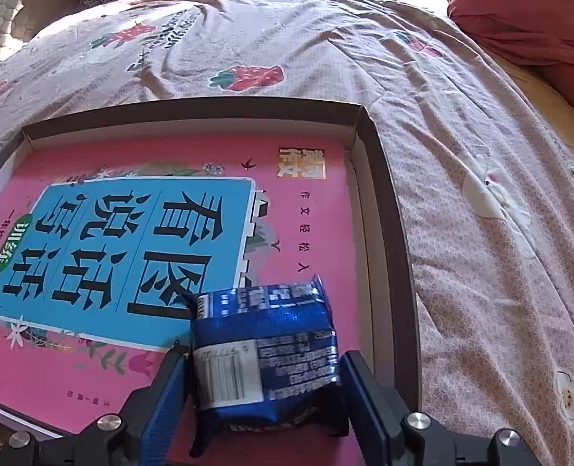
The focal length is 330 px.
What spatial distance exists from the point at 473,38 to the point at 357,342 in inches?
27.27

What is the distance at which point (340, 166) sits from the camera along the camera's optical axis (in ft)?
0.684

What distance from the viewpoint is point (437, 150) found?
9.14 inches

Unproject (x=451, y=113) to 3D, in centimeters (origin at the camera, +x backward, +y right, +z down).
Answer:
(-27.4, 16.1, -12.2)

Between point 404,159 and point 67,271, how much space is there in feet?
0.769

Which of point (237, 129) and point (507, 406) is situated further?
point (237, 129)

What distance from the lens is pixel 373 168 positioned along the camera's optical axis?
0.609ft

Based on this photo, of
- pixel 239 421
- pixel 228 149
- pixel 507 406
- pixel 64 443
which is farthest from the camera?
pixel 228 149

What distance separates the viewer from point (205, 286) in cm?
15.1

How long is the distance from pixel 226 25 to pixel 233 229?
386 mm

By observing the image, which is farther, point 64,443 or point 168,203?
point 168,203

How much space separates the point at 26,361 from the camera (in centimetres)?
11.6

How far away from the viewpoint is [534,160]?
244 millimetres

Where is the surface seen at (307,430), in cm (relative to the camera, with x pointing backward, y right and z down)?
(-10.9, 0.9, 7.6)

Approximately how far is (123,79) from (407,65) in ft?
1.069

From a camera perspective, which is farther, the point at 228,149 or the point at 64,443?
the point at 228,149

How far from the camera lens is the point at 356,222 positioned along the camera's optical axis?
0.587 ft

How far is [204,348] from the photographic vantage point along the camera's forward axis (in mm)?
104

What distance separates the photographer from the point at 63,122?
22.2 centimetres

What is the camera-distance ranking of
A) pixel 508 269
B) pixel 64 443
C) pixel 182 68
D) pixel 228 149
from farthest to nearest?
1. pixel 182 68
2. pixel 228 149
3. pixel 508 269
4. pixel 64 443

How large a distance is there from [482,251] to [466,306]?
0.044 metres

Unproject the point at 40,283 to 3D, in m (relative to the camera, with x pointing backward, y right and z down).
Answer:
(-0.147, -0.142, 0.025)

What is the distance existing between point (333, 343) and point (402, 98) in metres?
0.265
